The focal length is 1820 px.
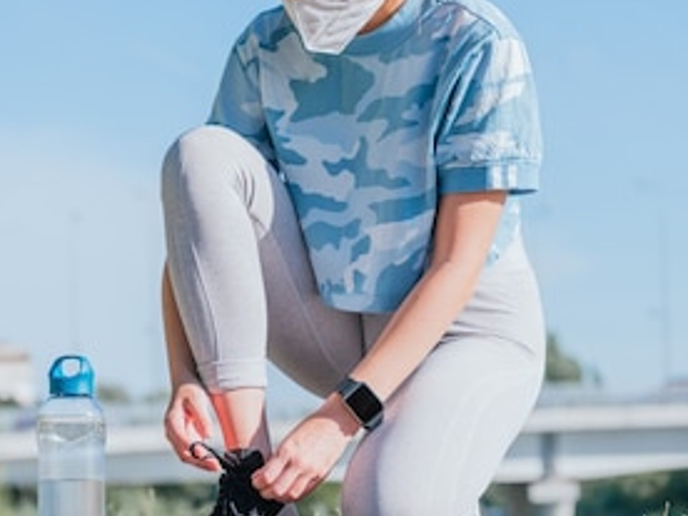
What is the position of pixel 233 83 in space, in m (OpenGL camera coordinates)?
(-0.30, 0.47, -4.86)

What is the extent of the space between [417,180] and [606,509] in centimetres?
6157

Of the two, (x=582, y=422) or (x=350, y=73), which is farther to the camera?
(x=582, y=422)

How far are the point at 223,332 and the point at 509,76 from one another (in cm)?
93

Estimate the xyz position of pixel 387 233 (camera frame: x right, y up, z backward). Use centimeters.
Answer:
(11, 6, -455)

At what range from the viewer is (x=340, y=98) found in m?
4.67

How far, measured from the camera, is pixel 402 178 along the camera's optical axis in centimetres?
454

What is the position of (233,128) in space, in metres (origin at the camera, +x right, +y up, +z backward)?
(-0.30, 0.35, -4.84)

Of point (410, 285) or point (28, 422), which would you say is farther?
point (28, 422)

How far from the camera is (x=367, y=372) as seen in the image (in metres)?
4.19

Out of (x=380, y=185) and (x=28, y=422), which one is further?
(x=28, y=422)

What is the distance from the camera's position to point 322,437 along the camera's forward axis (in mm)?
4048

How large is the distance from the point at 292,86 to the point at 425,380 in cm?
89

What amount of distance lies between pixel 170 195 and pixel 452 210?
0.71 m

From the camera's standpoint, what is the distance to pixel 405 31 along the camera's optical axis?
179 inches

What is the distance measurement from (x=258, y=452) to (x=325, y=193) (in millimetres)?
737

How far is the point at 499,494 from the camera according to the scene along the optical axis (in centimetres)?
4802

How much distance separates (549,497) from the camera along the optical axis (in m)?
43.8

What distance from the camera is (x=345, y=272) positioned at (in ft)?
15.1

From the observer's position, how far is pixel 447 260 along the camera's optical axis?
4.32 metres

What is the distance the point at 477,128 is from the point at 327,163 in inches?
18.6
